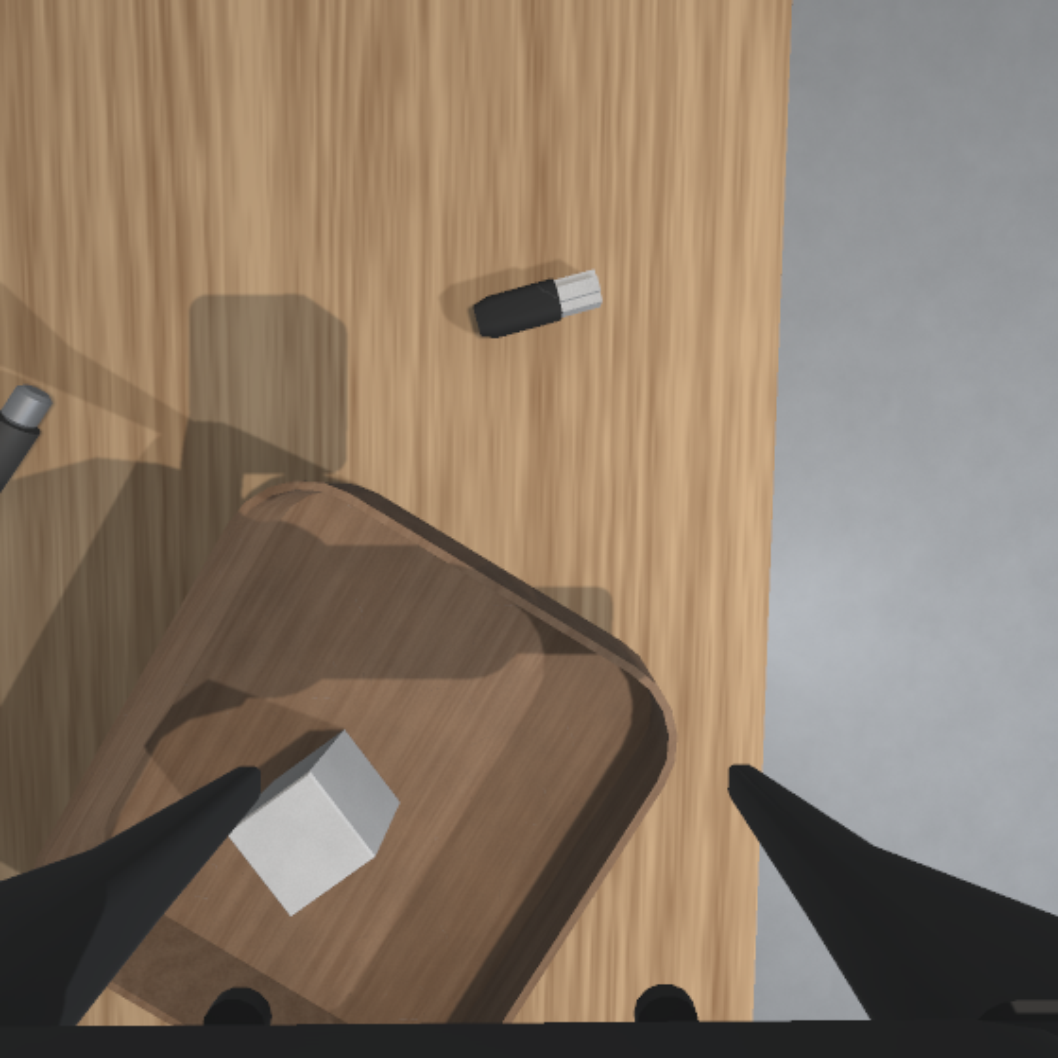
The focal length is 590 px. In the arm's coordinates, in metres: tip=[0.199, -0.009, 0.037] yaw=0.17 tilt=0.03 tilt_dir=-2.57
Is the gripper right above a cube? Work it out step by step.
Cube: at (316, 822)
Where the gripper would land: (517, 639)
Gap right in the image: about -0.066 m
Gap up in the image: about -0.053 m
Image right, in the arm's axes = (cos(yaw), sin(yaw)) = (cos(0.17), sin(0.17)) = (0.986, 0.169)
Image up, in the arm's axes = (-sin(yaw), cos(yaw)) = (-0.169, 0.986)
Move = gap right * image right + gap up * image up = -0.066 * (0.986, 0.169) + (-0.053) * (-0.169, 0.986) = (-0.056, -0.063) m
New position = tip + move = (0.199, -0.009) + (-0.056, -0.063) = (0.143, -0.072) m
Length of the move = sqrt((-0.056)^2 + (-0.063)^2) = 0.084 m
Lined up (within 0.02 m)? 0.084 >= 0.02, so no
